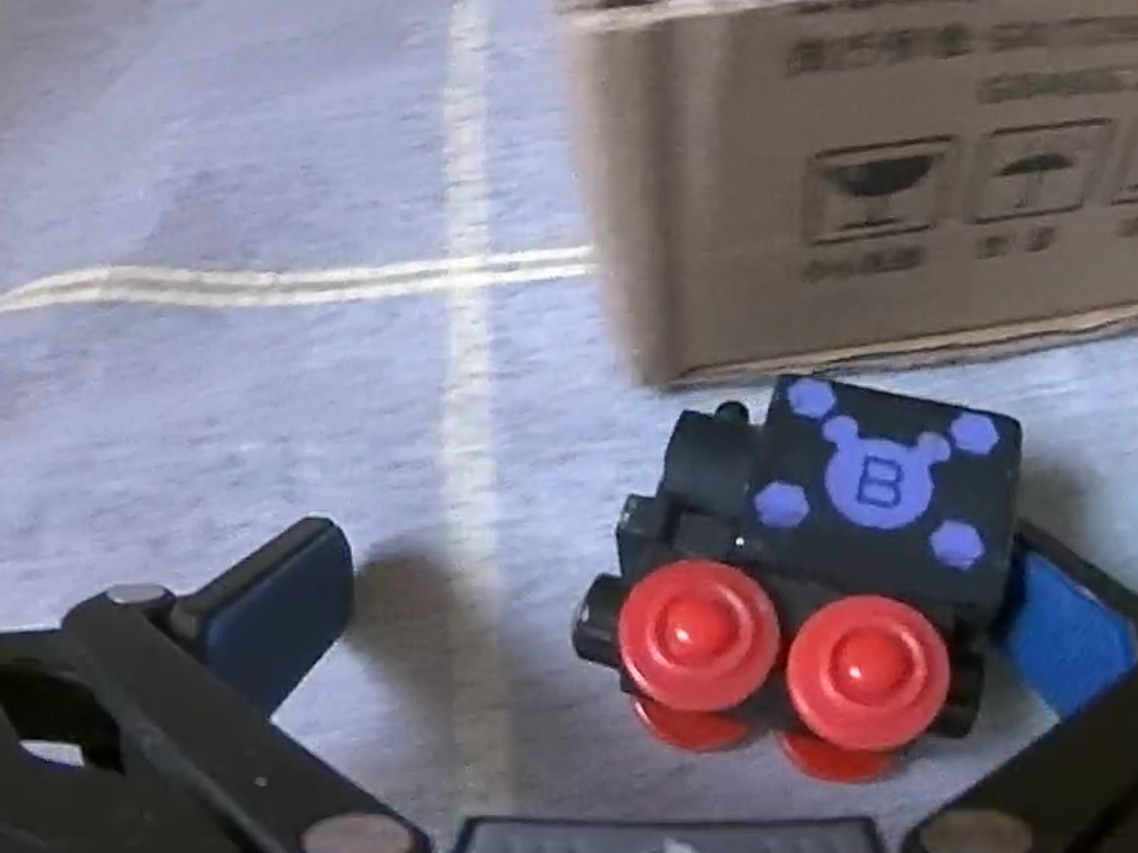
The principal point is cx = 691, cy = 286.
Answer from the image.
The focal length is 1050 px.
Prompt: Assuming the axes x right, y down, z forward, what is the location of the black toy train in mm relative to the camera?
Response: 17, 35, 120

